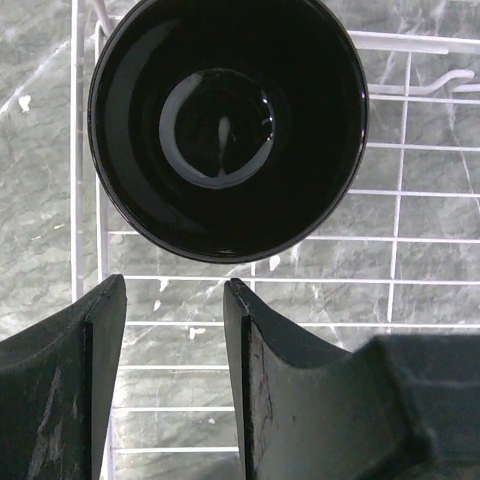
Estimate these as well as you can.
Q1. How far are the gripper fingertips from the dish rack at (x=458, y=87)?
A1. roughly 25.0 centimetres

